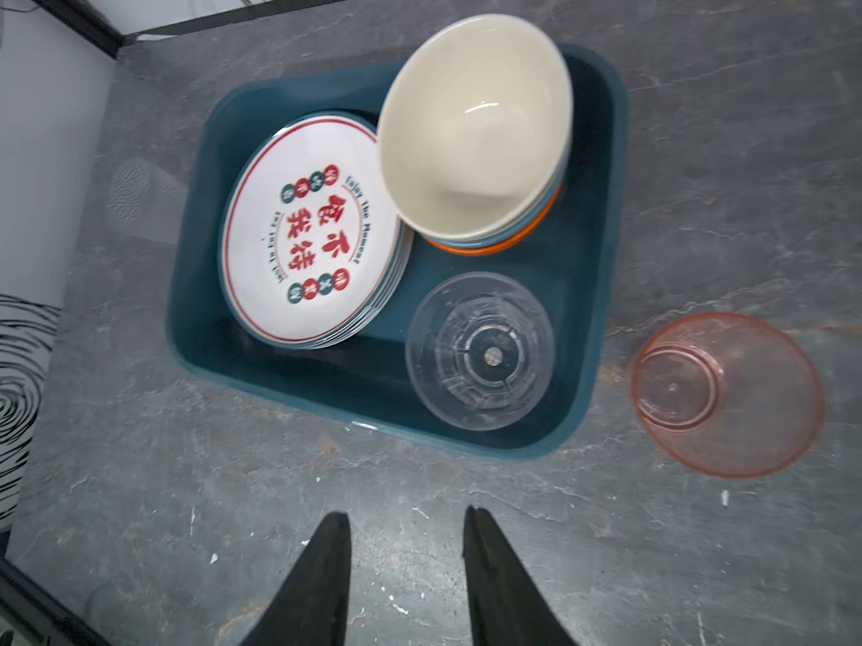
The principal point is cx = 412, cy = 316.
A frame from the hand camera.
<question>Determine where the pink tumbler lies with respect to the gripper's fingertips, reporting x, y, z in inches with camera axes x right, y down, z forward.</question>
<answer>(8.3, -0.3, 5.5)</answer>
